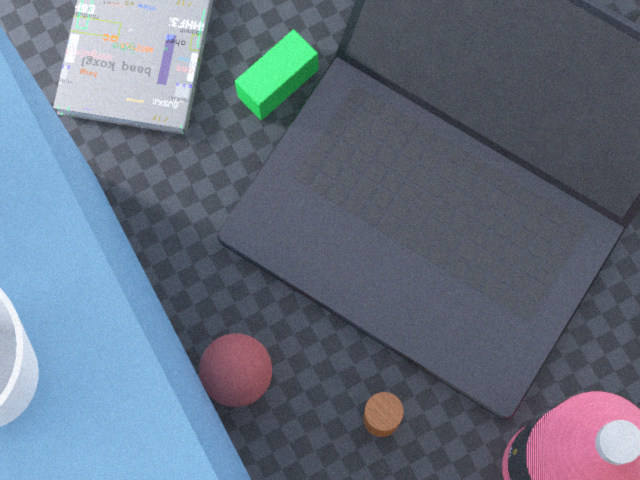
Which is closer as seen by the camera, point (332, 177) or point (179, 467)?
point (179, 467)

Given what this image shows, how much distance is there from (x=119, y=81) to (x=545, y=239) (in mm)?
438

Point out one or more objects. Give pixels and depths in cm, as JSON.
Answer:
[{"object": "ball", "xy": [235, 370], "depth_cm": 118.6}, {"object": "laptop", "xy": [456, 182], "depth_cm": 127.9}]

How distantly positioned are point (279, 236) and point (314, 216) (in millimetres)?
39

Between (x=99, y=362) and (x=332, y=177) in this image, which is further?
(x=332, y=177)

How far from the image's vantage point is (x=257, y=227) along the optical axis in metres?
1.271

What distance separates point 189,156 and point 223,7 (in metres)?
0.158

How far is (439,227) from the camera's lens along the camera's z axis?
4.163ft

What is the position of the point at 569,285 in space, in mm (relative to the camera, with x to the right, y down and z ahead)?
(235, 43, 1256)

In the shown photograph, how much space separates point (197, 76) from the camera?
4.319ft

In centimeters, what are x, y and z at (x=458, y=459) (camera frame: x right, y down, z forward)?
(12.8, 20.3, 123.2)

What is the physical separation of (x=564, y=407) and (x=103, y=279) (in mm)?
422

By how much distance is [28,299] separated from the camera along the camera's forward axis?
0.726 meters

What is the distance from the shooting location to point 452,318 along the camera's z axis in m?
1.250

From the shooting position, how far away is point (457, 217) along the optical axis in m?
1.271

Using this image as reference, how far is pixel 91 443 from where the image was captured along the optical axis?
0.708 metres

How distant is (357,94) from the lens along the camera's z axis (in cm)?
130.0

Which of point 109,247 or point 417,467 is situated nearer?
point 109,247
